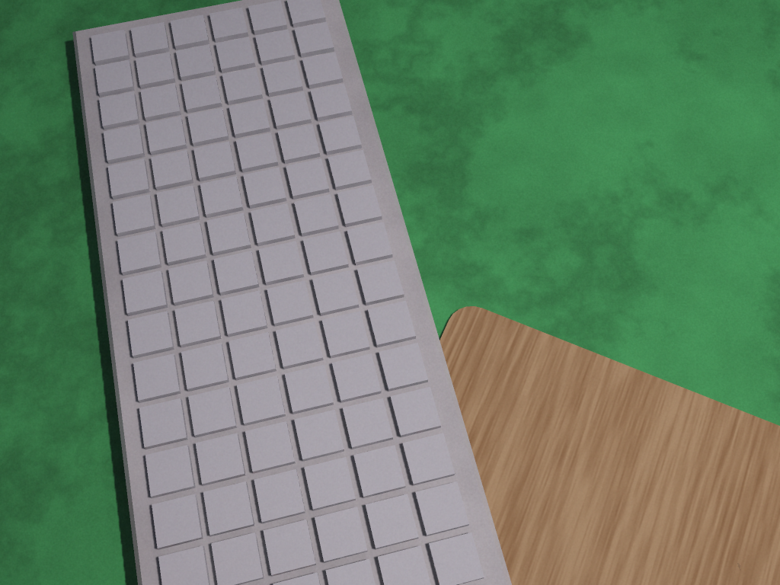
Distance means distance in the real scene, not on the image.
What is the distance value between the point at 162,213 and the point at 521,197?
160mm

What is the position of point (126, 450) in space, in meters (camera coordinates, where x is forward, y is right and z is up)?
(0.324, -0.100, -0.060)

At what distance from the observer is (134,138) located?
0.381 metres

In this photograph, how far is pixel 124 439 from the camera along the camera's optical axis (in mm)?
326

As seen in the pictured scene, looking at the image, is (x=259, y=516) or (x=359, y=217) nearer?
(x=259, y=516)

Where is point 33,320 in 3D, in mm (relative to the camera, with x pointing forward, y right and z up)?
(364, -153, -12)

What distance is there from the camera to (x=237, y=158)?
380 millimetres

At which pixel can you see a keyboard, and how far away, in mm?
(270, 312), 348 mm

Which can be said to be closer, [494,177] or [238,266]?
[238,266]

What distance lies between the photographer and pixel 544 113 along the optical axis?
16.14 inches

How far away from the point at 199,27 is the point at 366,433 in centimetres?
21.6

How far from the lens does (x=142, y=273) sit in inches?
14.01

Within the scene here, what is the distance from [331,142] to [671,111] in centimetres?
16.6

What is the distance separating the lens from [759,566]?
1.047ft

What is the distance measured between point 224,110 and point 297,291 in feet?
0.330

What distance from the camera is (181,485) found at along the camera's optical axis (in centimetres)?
31.5

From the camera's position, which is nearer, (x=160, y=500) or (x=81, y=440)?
(x=160, y=500)

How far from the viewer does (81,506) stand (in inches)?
13.02
